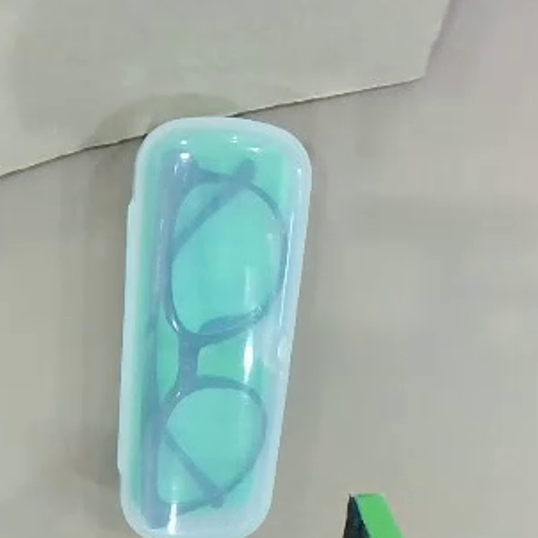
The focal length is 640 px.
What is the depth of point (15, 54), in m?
0.165
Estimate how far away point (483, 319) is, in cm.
26.9
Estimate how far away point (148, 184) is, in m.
0.210
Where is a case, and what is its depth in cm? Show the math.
Pixel: (214, 334)
Edges: (123, 325), (290, 341)
Size in pixels = √((290 - 123)² + (341 - 325)²) = 168 px
Physical size ≈ 6.1 cm
Depth = focal length · physical size / size in pixels = 640 · 6.1 / 168 = 23.2 cm
